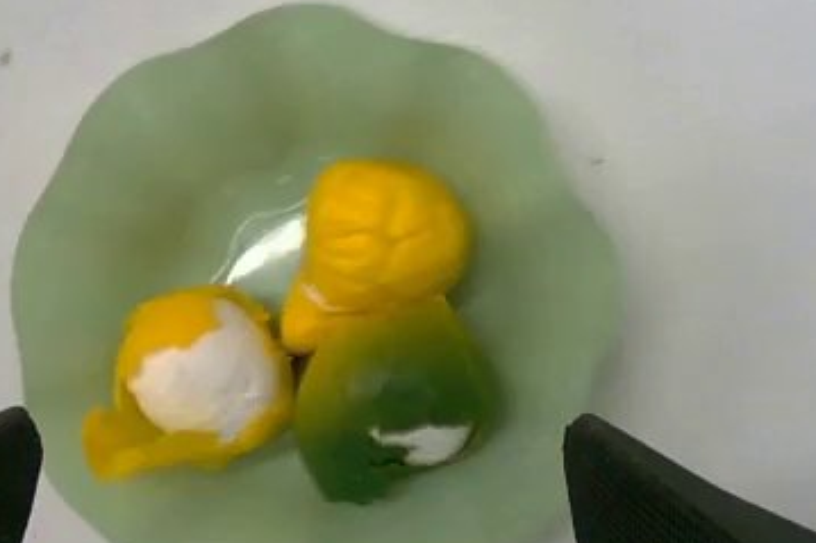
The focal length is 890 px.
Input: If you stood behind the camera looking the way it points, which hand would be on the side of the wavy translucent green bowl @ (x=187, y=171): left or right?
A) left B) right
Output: A) left
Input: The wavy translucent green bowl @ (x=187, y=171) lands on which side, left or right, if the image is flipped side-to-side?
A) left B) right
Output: B) right
